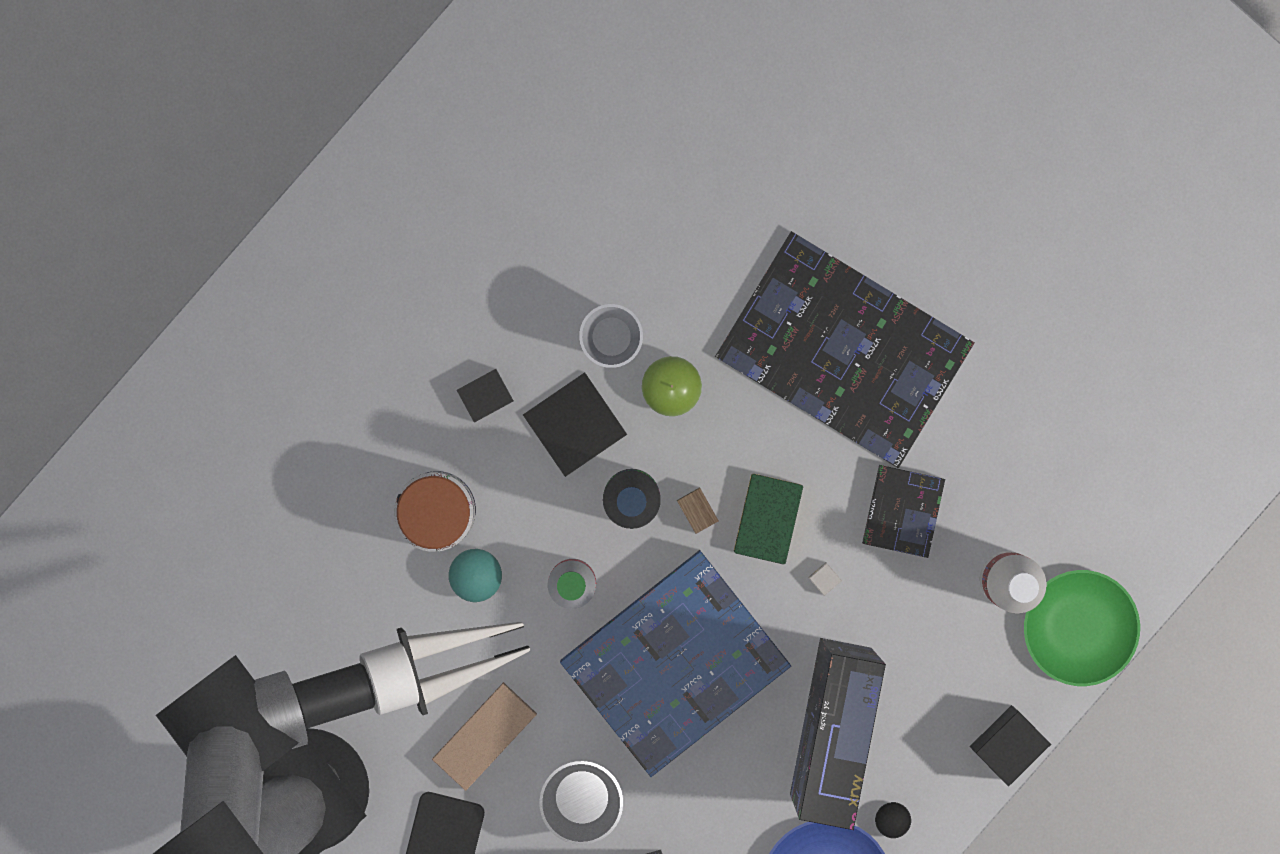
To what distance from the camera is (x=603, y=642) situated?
213.14 inches

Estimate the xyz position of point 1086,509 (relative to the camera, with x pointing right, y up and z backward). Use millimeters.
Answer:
(474, -88, -5469)

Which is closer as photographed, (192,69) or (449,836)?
(449,836)

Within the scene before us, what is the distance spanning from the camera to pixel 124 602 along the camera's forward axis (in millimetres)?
5469

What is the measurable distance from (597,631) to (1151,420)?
24.75 inches

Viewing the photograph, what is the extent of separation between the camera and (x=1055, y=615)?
546.6cm

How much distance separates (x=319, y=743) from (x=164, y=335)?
0.463m

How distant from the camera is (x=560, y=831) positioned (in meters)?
5.410

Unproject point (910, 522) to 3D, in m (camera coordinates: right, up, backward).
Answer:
(0.285, -0.101, -5.440)

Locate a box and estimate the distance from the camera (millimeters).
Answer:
(837, 733), 5148 millimeters

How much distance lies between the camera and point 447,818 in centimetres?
546.3

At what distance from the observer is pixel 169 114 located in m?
6.085

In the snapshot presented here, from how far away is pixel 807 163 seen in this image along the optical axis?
215.19 inches

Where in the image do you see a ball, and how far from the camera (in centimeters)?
[475,575], 541.2 centimeters

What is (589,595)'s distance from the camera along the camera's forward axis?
538.9 centimetres

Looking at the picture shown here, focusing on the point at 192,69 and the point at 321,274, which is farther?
the point at 192,69

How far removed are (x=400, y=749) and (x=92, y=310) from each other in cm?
87.4

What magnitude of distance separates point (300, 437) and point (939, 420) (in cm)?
67.8
